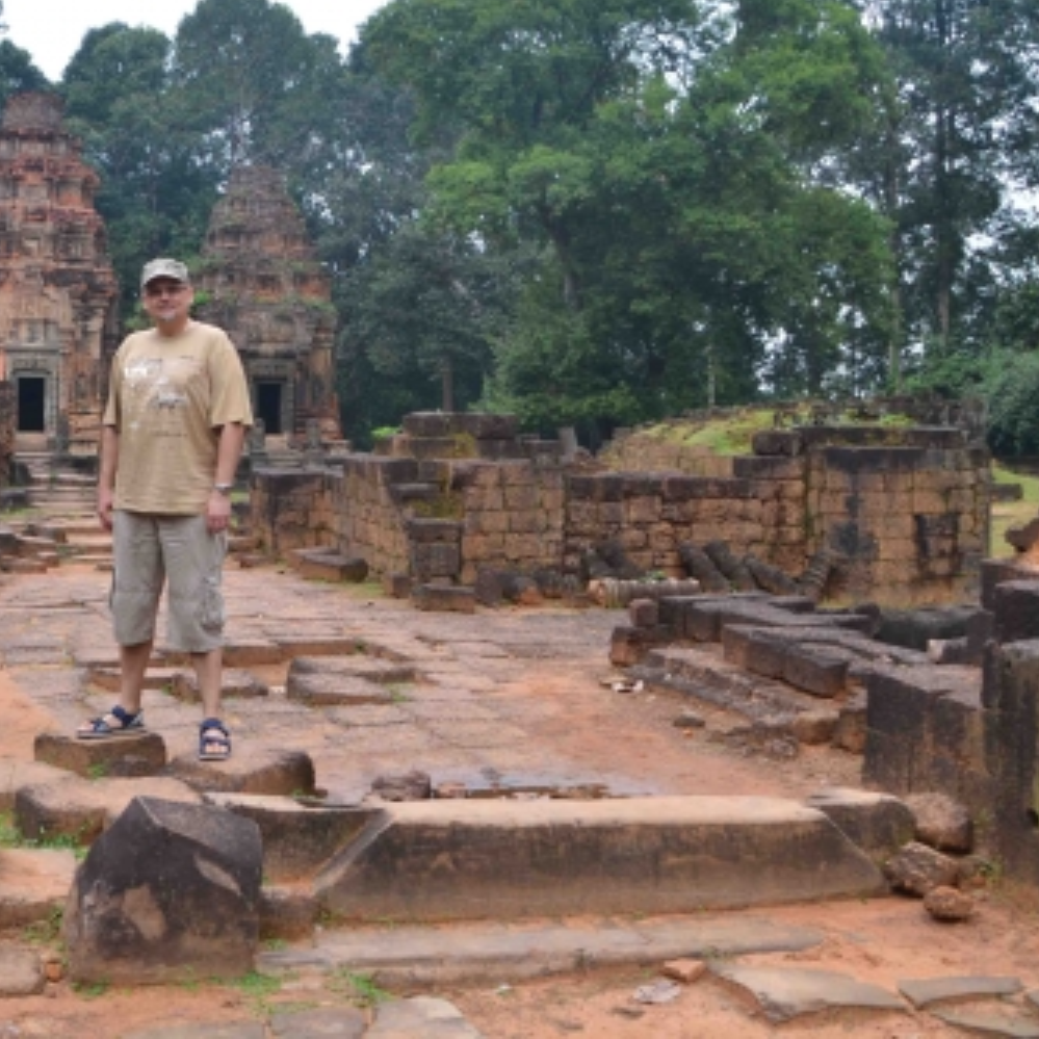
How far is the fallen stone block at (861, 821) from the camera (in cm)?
472.3
